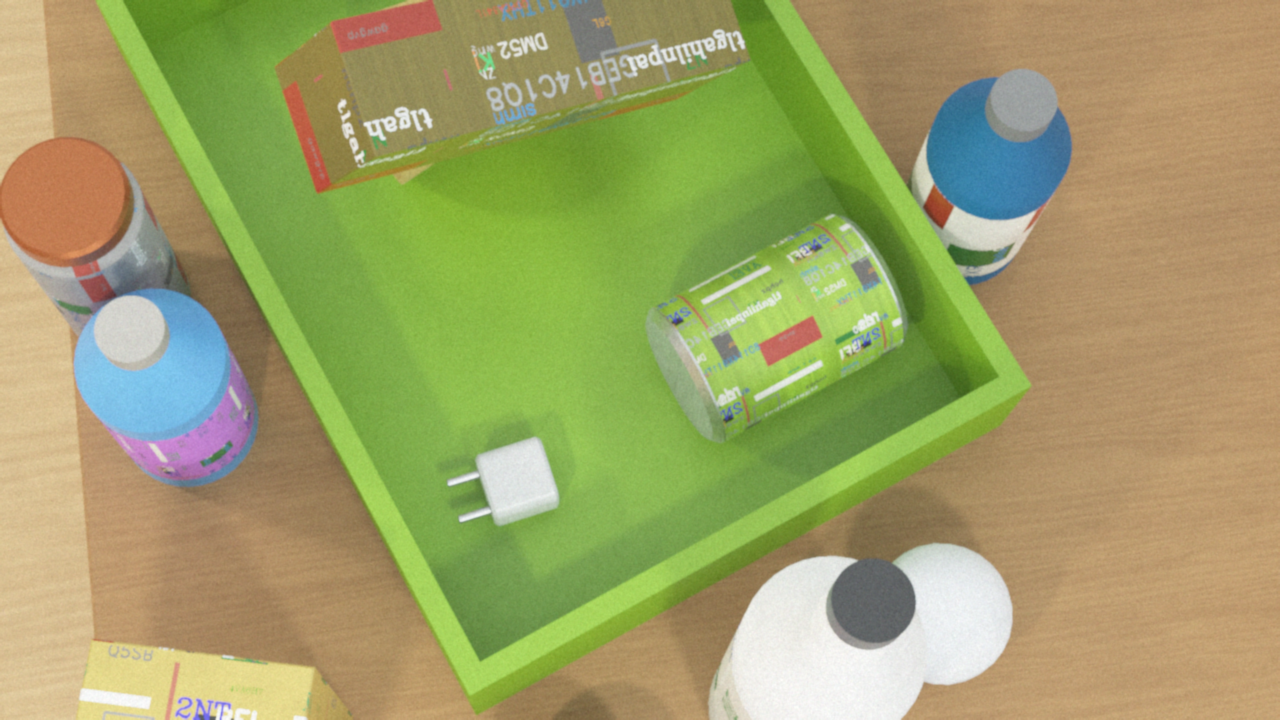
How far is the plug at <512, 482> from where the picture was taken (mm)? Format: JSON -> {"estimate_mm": 1030}
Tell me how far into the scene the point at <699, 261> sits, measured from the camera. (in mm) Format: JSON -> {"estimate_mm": 1092}
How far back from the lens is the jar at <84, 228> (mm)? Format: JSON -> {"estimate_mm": 928}
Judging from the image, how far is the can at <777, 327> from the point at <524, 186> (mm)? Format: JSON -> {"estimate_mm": 173}
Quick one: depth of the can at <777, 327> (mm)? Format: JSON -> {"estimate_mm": 1007}
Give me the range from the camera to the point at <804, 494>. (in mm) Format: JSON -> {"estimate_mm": 986}
